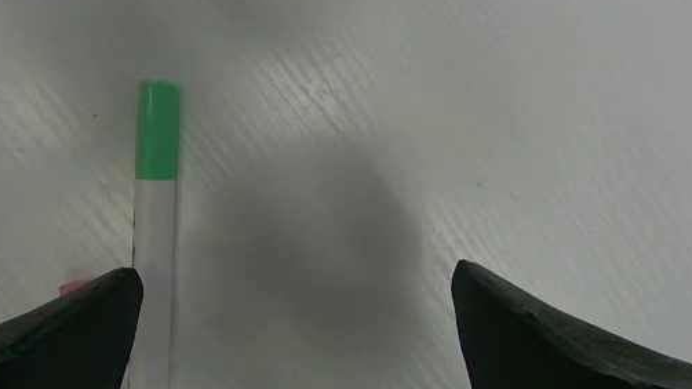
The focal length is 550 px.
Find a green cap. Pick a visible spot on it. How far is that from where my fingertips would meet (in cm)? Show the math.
Where the fingertips would meet: at (295, 277), depth ≈ 14.9 cm
Green cap: at (160, 95), depth ≈ 16.8 cm
Forward = object depth - fingertip depth = 16.8 - 14.9 = 1.9 cm
Right of the fingertips ≈ -4.2 cm
Down from the fingertips ≈ -5.3 cm
Distance = √(forward² + right² + down²) = √(1.9² + (-4.2)² + (-5.3)²) = 7.0 cm
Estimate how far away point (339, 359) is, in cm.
17.9
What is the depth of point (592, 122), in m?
0.174
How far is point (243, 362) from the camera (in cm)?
17.9
